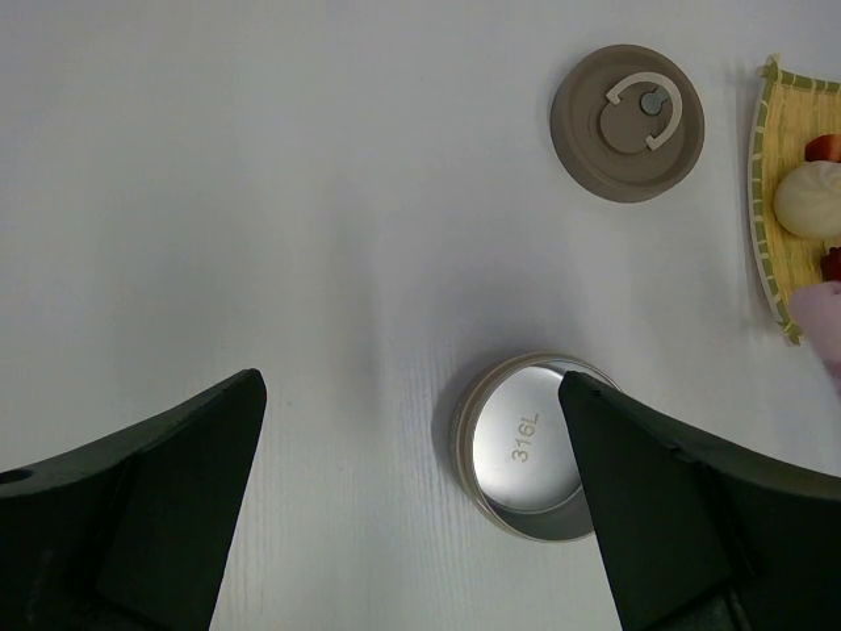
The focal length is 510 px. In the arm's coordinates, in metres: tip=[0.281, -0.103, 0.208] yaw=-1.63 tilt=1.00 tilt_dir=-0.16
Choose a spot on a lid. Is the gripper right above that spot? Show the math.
Lid: pixel (626, 118)
Where the gripper would land: (371, 384)
Gap right in the picture ≈ 0.180 m
Gap up in the picture ≈ 0.194 m
Picture right, in the arm's axes = (cos(yaw), sin(yaw)) = (cos(-1.63), sin(-1.63)) = (-0.059, -0.998)
Picture up, in the arm's axes = (-sin(yaw), cos(yaw)) = (0.998, -0.059)
Move = gap right × picture right + gap up × picture up = 0.180 × (-0.059, -0.998) + 0.194 × (0.998, -0.059) = (0.183, -0.191) m
Target = tip + move = (0.281, -0.103) + (0.183, -0.191) = (0.464, -0.294) m
Distance to move = √(0.183² + (-0.191)²) = 0.265 m
Lined up (within 0.02 m)? 0.265 ≥ 0.02, so no
